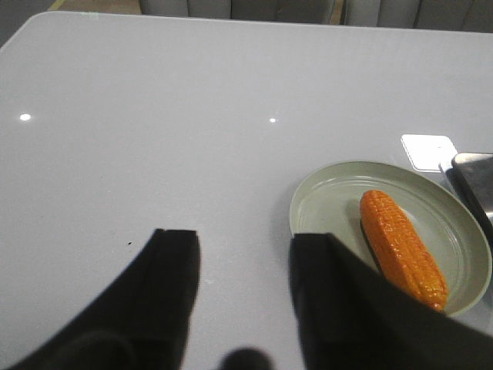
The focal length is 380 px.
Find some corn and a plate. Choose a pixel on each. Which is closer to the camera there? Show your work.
Corn: at (408, 265), depth ≈ 33.6 cm
Plate: at (326, 198), depth ≈ 43.1 cm
Comparison: 33.6 < 43.1
Closer: corn
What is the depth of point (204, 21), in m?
0.783
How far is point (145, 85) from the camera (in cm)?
59.9
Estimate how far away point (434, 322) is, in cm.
7.2
